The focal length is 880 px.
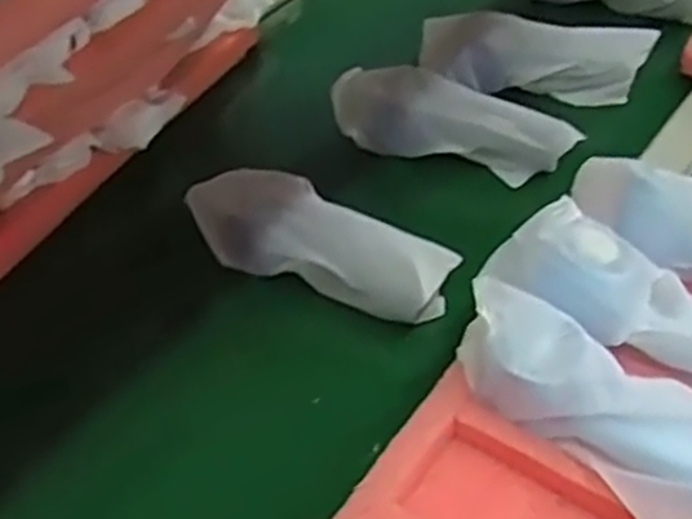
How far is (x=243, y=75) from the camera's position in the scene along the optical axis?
860 mm

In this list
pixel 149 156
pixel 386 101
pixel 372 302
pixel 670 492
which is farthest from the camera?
pixel 149 156

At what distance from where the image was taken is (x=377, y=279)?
1.902ft

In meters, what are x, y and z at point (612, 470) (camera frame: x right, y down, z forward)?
(0.140, 0.111, 0.461)

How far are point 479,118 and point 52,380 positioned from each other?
0.418 metres

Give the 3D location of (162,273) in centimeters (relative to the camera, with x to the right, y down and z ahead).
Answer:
(-16.5, 1.2, 79.1)

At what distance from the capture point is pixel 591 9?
88.5 cm

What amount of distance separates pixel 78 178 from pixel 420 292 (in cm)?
29.7

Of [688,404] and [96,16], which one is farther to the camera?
[96,16]

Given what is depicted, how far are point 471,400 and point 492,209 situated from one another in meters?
0.263

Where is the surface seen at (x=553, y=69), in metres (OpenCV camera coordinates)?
(0.181, -0.166, 0.766)

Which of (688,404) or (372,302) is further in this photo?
(372,302)

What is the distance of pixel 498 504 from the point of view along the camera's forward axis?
18.90 inches

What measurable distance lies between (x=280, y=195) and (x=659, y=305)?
0.845 ft

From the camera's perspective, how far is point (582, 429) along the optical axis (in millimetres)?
470

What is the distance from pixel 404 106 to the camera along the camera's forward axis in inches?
27.20

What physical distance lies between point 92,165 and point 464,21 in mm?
347

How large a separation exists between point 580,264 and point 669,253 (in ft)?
0.298

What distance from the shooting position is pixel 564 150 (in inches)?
27.01

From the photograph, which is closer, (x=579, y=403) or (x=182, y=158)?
(x=579, y=403)

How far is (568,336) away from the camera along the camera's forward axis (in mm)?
494

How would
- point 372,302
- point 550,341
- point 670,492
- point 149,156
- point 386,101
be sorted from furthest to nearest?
point 149,156
point 386,101
point 372,302
point 550,341
point 670,492

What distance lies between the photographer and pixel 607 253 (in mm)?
521
